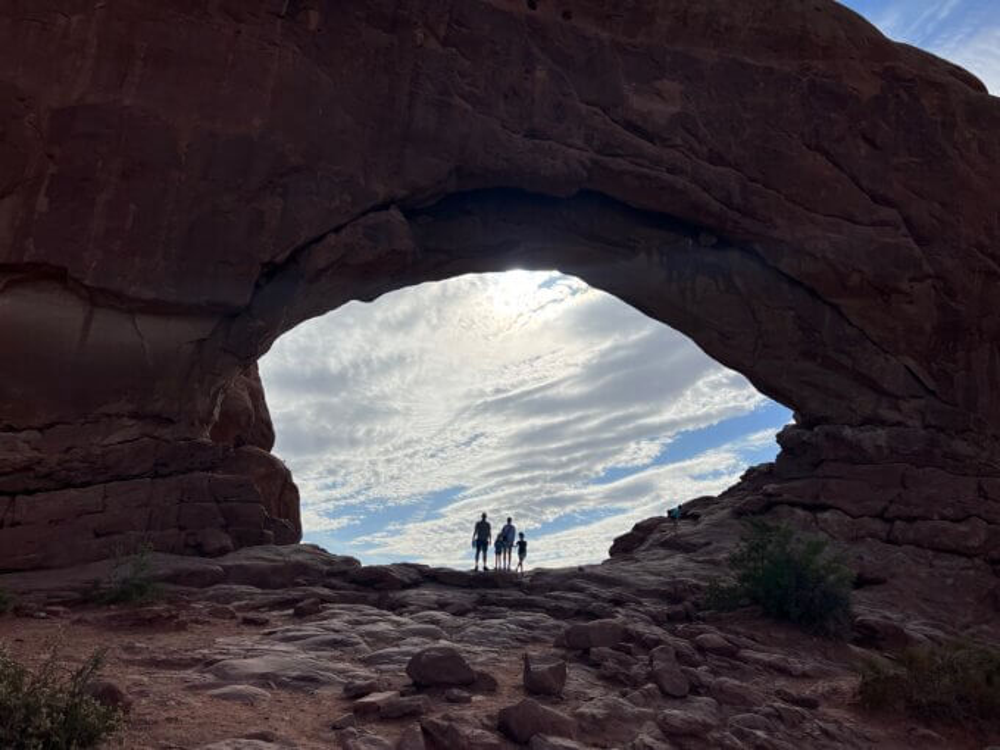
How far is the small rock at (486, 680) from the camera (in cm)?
781.6
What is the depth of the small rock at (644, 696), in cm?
819.5
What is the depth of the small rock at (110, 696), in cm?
609.8
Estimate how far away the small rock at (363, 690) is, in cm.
730.9
